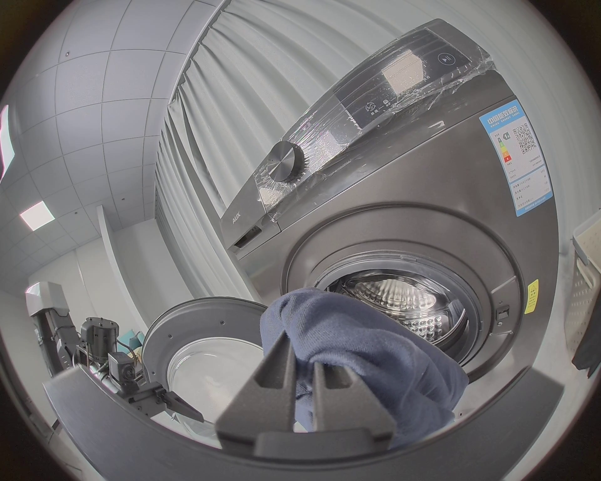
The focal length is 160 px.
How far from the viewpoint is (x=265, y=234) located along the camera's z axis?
1.016 ft

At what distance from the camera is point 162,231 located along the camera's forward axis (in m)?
3.21

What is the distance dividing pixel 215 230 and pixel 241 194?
1.12m

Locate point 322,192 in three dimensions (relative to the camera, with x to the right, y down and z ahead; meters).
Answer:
(0.028, -0.063, 0.212)

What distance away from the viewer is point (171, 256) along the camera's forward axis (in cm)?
336.0

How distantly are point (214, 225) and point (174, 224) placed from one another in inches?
48.98

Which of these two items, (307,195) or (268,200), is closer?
(307,195)

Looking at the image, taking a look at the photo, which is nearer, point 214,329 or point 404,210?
point 404,210

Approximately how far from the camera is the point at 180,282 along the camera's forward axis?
10.961ft

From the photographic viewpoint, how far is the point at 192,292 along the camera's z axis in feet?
10.57

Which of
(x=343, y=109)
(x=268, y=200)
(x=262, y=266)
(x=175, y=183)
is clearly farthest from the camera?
(x=175, y=183)

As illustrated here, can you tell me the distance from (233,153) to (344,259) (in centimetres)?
114.5

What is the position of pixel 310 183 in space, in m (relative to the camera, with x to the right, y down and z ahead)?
(0.011, -0.076, 0.213)

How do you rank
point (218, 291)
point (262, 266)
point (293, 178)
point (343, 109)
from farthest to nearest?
point (218, 291), point (262, 266), point (293, 178), point (343, 109)

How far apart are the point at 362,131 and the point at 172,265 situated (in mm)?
4633

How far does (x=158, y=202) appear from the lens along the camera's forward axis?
8.497ft

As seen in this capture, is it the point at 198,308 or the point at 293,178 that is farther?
the point at 198,308

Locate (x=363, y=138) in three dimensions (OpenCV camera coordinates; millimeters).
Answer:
(67, -110, 152)

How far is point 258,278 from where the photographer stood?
15.55 inches

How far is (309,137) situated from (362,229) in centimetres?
14.2

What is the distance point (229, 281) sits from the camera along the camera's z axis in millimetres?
1475

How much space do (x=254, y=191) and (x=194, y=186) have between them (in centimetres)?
134.8

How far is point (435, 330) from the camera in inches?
15.00
